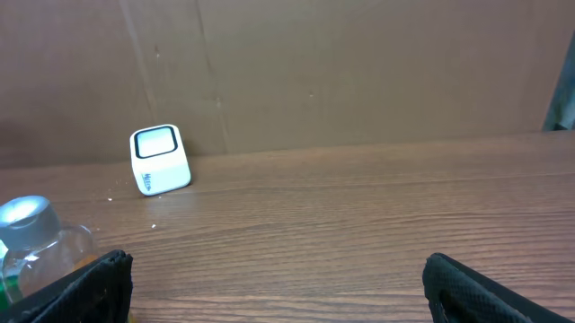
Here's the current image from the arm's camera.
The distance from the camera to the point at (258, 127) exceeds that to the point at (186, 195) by 12 centimetres.
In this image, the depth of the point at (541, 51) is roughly 52 centimetres.
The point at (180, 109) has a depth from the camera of 61 centimetres.
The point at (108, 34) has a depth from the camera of 55 centimetres.
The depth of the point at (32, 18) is 55 centimetres.
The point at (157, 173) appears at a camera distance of 50 centimetres.
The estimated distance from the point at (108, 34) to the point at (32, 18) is 14 centimetres.
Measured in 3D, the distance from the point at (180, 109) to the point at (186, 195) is 21 centimetres.
